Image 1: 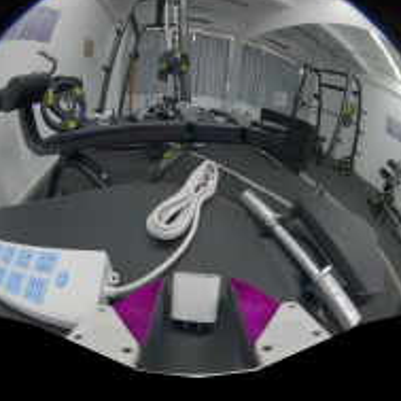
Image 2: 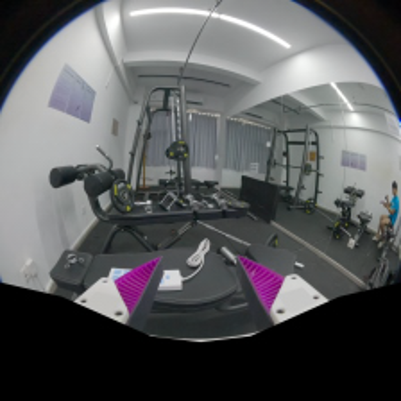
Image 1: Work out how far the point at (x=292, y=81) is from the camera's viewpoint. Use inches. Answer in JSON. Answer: {"estimate_in": 154.9}
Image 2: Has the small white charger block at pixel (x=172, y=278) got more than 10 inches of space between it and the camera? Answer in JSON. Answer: {"estimate": true}
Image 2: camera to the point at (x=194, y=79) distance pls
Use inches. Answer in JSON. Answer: {"estimate_in": 117.6}
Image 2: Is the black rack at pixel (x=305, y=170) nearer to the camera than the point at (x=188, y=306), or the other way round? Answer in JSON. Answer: {"estimate": "point at (x=188, y=306)"}
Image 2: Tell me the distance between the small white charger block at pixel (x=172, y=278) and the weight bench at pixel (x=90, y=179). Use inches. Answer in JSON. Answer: {"estimate_in": 28.1}
